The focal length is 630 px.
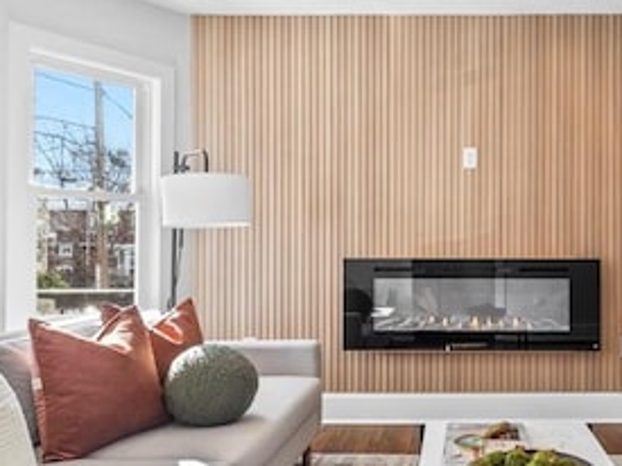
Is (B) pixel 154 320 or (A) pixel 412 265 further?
(A) pixel 412 265

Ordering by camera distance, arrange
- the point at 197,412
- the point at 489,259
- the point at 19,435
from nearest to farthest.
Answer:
1. the point at 19,435
2. the point at 197,412
3. the point at 489,259

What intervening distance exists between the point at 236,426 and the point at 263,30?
8.24 ft

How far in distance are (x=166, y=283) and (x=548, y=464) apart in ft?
9.56

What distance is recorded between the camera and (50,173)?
144 inches

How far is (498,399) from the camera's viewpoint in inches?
141

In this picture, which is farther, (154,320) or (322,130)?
(322,130)

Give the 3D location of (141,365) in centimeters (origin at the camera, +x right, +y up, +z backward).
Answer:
(-55, -46, -239)

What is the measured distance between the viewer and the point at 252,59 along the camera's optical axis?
13.2ft

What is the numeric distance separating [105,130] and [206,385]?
6.68 ft

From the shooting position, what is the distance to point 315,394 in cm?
288

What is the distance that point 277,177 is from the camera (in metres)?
3.98

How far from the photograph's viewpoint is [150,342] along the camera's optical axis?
100 inches

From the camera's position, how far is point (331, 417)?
12.5 feet

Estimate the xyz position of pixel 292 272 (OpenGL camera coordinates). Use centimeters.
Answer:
(-7, -24, -394)

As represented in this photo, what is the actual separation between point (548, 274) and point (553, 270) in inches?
1.5

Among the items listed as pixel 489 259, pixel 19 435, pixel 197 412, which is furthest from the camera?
pixel 489 259

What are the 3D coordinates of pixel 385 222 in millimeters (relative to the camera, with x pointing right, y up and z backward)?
(471, 60, -3807)

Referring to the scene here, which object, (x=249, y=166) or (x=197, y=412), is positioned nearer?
(x=197, y=412)

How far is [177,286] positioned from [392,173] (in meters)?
1.45

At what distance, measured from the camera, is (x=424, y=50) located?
12.3 ft

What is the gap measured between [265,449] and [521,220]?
212 centimetres

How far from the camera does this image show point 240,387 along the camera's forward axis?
238 centimetres
